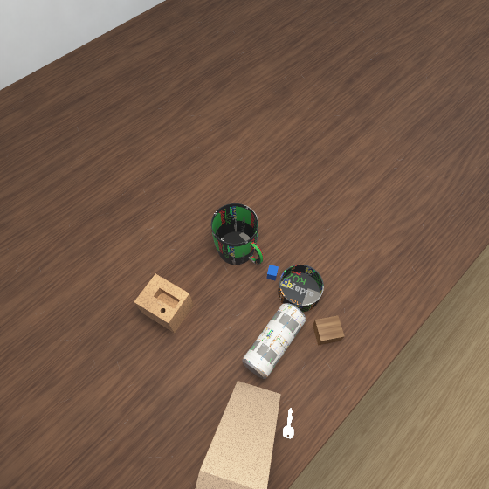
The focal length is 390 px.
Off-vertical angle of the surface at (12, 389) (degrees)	90 deg
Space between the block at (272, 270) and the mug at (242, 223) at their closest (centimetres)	1.9 cm
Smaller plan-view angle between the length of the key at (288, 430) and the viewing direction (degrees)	10 deg
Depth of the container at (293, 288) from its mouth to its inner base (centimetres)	3.4 cm
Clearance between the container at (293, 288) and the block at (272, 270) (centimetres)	1.0 cm
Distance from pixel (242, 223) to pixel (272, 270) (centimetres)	11.8 cm
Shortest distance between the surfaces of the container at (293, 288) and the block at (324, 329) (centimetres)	2.8 cm
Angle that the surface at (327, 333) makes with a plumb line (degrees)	90 deg
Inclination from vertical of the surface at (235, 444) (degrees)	33 deg
